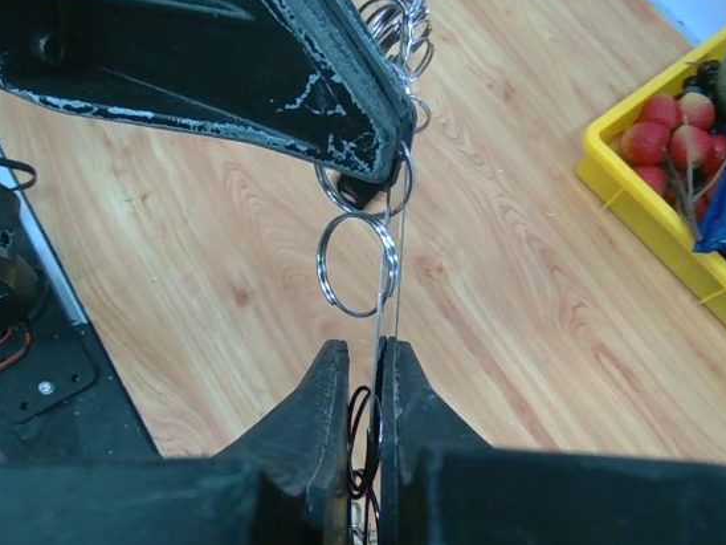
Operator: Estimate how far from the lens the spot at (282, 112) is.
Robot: 10.9cm.
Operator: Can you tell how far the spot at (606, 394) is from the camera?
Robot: 49.0cm.
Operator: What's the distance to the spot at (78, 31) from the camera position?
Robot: 11.4cm.
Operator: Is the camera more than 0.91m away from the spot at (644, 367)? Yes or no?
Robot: No.
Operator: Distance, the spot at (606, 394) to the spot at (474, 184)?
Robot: 22.6cm.
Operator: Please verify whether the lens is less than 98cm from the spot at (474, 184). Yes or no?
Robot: Yes.
